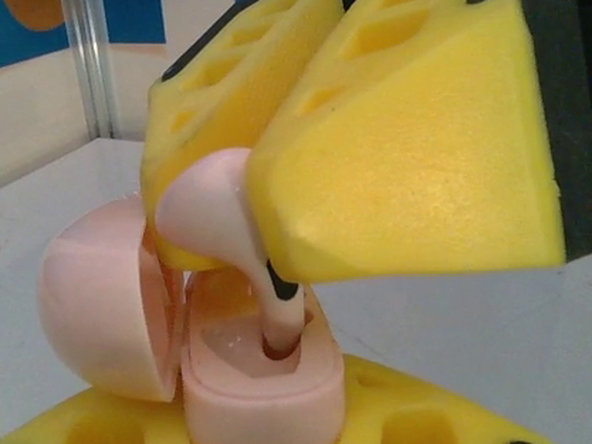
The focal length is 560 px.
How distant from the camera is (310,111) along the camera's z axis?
6.2cm

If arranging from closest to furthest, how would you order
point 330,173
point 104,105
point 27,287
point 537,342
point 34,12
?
point 330,173 < point 537,342 < point 27,287 < point 34,12 < point 104,105

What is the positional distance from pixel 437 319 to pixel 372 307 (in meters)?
0.046

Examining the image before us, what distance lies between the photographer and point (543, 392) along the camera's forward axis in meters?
0.340

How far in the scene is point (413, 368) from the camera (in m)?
0.361

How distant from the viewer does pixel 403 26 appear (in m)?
0.071

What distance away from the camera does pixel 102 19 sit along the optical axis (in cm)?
76.2

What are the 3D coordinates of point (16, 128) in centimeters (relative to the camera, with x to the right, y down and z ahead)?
(-36.1, -12.0, 68.7)

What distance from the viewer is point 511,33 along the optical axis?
60 mm

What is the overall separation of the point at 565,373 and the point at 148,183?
0.350 metres

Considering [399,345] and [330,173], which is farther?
[399,345]

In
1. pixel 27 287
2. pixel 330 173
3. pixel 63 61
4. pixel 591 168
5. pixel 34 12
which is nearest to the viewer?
pixel 330 173

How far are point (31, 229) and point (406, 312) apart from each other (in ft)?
1.217

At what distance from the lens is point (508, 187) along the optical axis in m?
0.064

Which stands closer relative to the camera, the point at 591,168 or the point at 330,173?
the point at 330,173

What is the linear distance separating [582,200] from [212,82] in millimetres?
58

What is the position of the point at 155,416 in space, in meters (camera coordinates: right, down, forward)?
(-0.018, 0.025, 0.072)

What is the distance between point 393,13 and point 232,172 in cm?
3.2

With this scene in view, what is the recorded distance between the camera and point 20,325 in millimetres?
406

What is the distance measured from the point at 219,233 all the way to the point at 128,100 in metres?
0.805

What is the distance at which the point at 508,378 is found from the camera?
35.1cm

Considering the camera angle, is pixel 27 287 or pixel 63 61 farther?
pixel 63 61

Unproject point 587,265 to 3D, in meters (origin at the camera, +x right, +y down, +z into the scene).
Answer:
(0.226, 0.033, 0.453)
